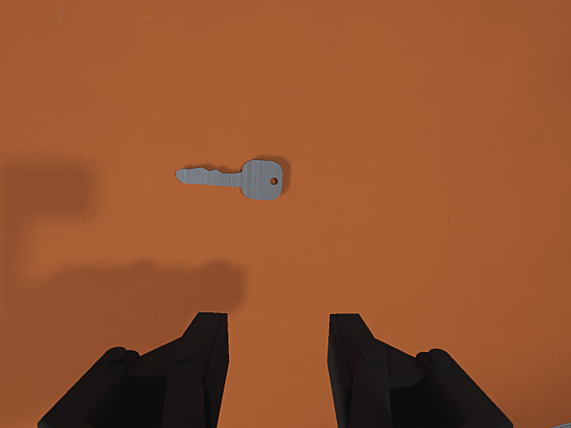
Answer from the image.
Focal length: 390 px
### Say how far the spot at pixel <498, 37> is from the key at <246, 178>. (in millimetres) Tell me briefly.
approx 135 millimeters

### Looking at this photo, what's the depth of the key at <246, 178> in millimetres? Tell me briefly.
196 millimeters from the camera.

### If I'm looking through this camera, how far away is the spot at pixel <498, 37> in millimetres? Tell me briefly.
178 millimeters.

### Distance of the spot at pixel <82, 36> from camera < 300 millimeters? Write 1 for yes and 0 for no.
1

